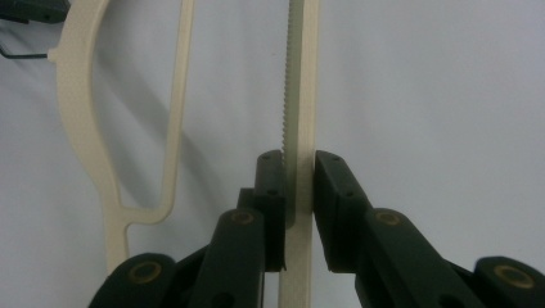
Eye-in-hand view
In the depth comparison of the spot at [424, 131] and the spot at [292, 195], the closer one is the spot at [292, 195].
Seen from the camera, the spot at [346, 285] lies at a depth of 0.193 m.
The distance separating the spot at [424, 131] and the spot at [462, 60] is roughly 0.050 m.
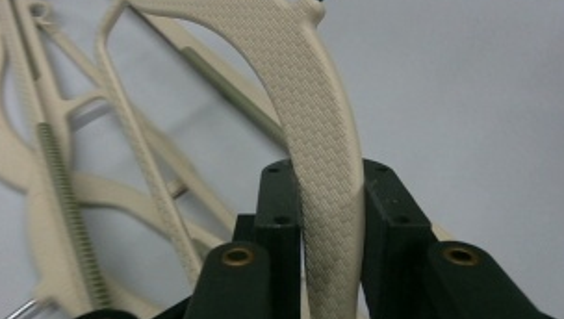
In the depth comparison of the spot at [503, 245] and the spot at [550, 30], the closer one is the spot at [503, 245].
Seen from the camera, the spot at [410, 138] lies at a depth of 0.220 m.
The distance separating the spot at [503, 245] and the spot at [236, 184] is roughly 0.130 m.
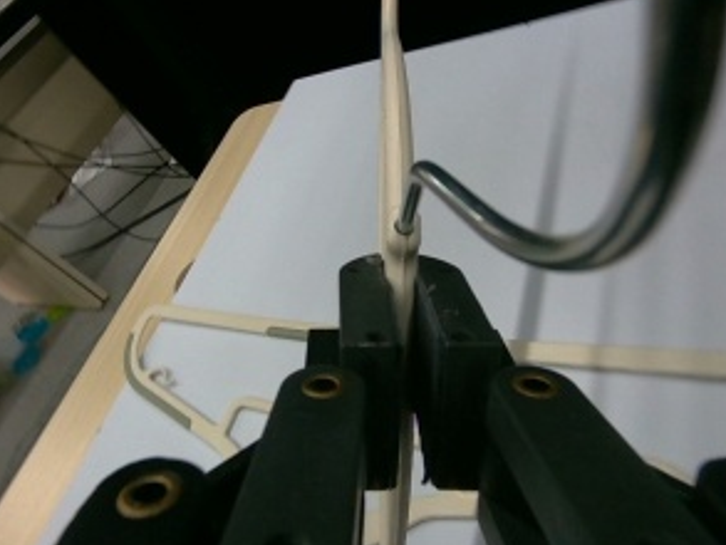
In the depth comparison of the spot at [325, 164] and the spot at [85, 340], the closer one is the spot at [325, 164].
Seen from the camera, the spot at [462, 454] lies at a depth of 0.082 m.
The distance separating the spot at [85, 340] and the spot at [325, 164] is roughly 1.479 m.
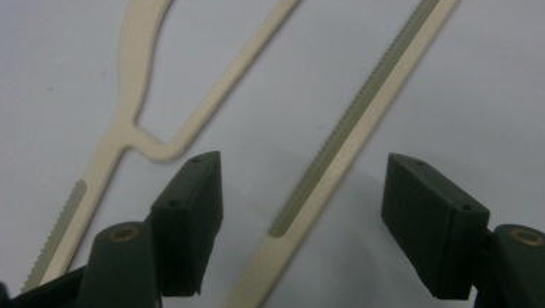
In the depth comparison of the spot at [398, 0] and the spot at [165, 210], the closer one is the spot at [165, 210].
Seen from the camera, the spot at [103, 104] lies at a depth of 0.141 m.
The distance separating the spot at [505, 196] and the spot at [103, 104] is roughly 0.168 m.
